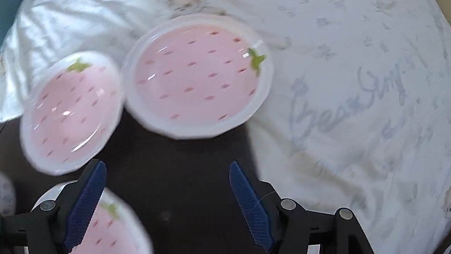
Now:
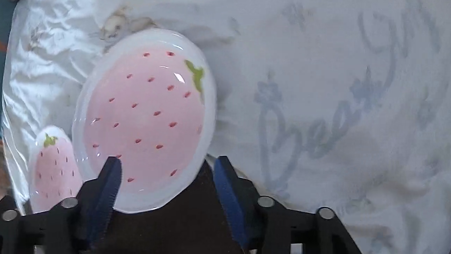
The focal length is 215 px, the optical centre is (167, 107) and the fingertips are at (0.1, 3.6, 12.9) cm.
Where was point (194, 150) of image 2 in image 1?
[245, 106]
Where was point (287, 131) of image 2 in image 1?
[307, 111]
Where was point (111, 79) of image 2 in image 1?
[173, 39]
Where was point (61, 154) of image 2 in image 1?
[87, 82]
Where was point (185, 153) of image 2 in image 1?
[234, 107]
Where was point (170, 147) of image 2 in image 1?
[219, 100]
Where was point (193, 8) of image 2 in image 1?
[260, 19]
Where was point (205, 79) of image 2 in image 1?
[264, 64]
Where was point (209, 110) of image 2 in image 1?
[264, 83]
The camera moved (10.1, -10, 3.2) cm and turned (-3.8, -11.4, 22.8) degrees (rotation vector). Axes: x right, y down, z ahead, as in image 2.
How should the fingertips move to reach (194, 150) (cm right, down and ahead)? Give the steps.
Match in image 1: (245, 106)
Lens distortion: small
With the camera's turn undone = (245, 106) rotated by (3.8, 11.4, -22.8) degrees = (287, 49)
Disparity in y = 49 - 150 = -101 px
Pixels from centre = 49 - 107 = -58 px
Depth = (focal length * move down - pixels from centre * move ahead) / disparity = (215 * (-10) - (-58) * 3.2) / (-101) = (-2150 - (-185.6)) / (-101) = -1964.4 / (-101) = 19.4 cm
Right of the camera = (x - centre x) * depth / focal length = (194 - 167) * 19.4 / 215 = 2.4 cm
Down from the camera = (y - centre y) * depth / focal length = (150 - 107) * 19.4 / 215 = 3.9 cm
Offset = (right, down, depth) - fingertips = (2.4, 3.9, 19.4) - (0.1, 3.6, 12.9) = (2.3, 0.3, 6.5) cm
Between the fingers? no
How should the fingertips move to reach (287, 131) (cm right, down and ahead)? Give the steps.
Match in image 1: (307, 111)
Lens distortion: too large to triangulate
Estimated depth ≈ 14.5 cm
Right of the camera ≈ 9.1 cm
Down from the camera ≈ 1.9 cm
Offset = (right, down, depth) - fingertips = (9.1, 1.9, 14.5) - (0.1, 3.6, 12.9) = (9.0, -1.7, 1.6) cm
Between the fingers? no
